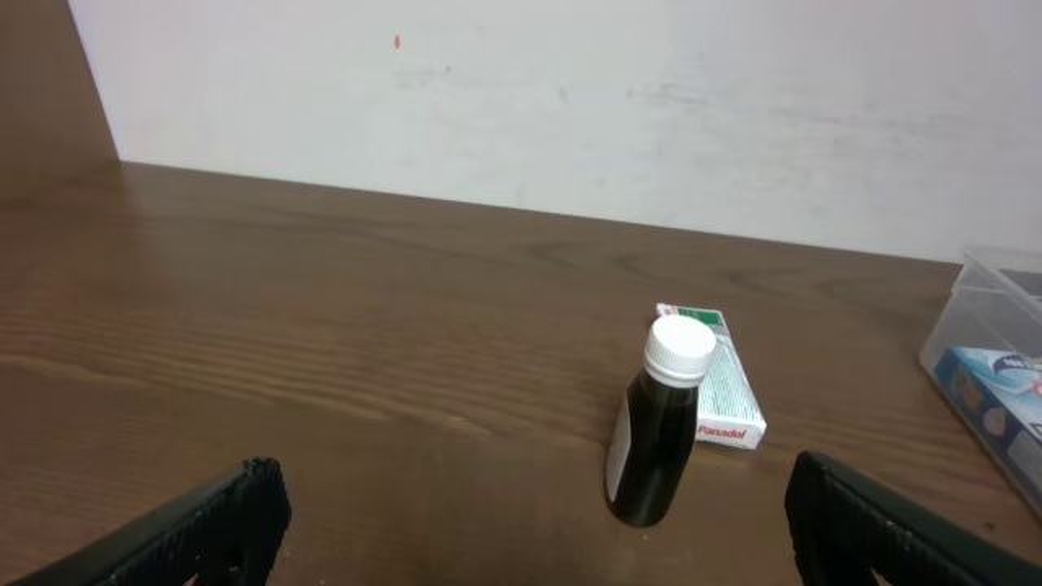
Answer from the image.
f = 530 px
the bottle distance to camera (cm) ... 24.7
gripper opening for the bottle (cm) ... 3.6
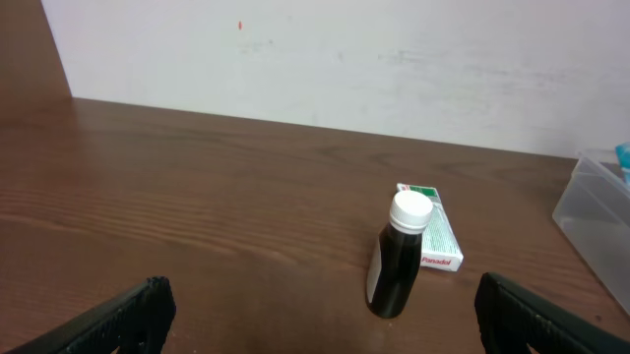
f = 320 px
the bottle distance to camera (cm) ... 24.9
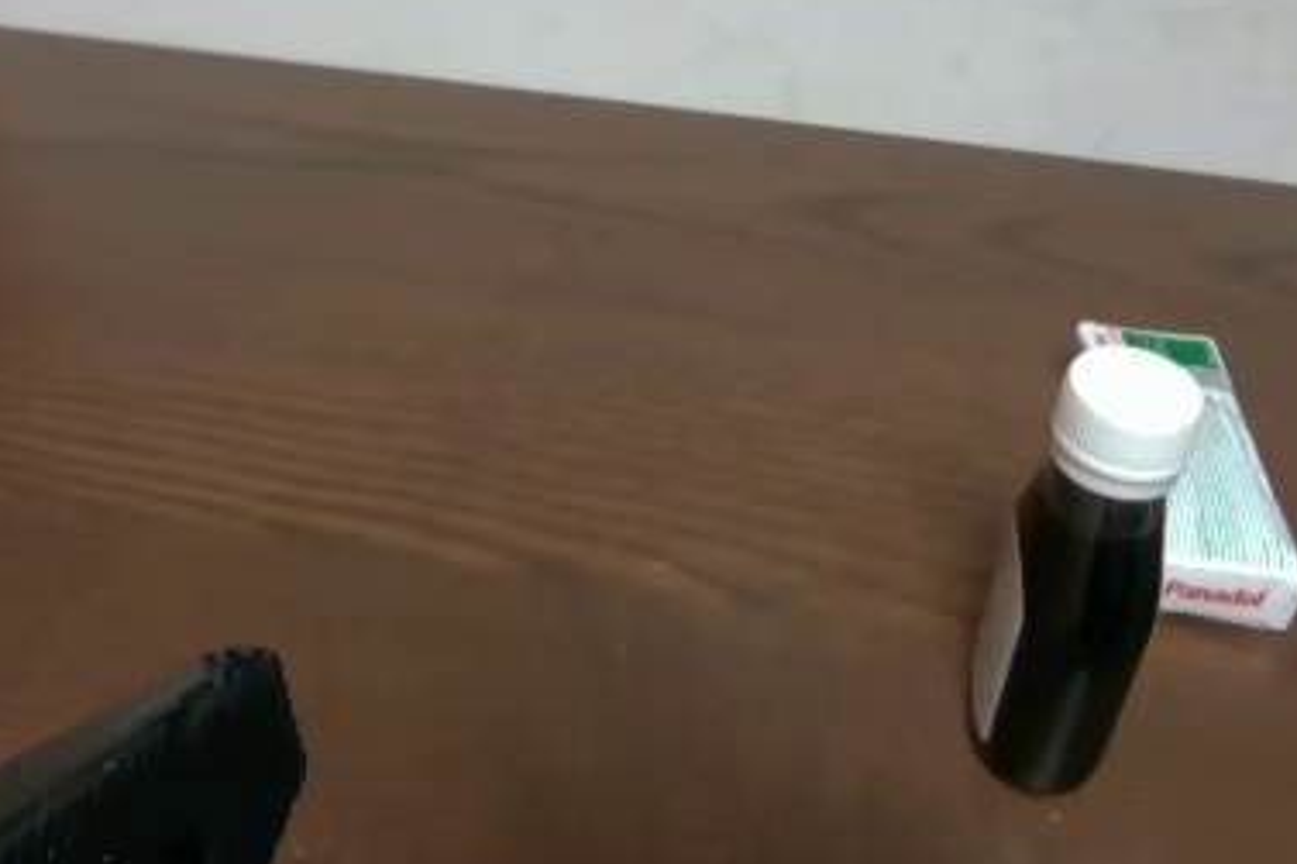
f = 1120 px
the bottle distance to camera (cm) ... 24.7
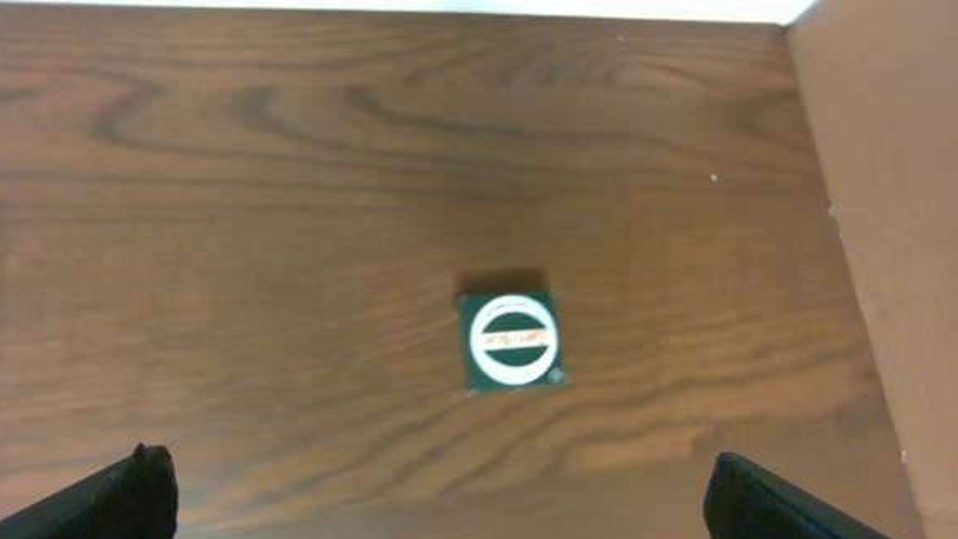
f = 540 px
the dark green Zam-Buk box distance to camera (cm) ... 34.1
